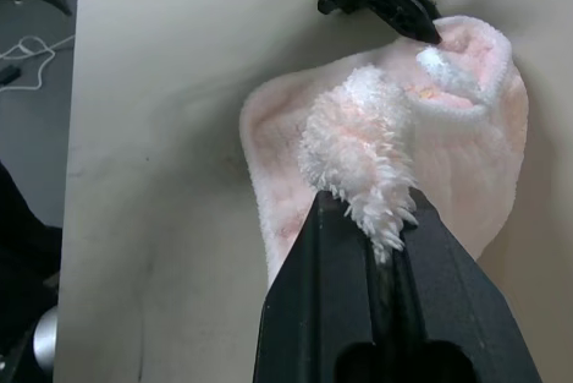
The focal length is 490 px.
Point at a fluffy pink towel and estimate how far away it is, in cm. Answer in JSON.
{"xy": [315, 118], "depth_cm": 9.6}
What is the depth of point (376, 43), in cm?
41.8
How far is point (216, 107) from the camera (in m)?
0.404
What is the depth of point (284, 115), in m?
0.365
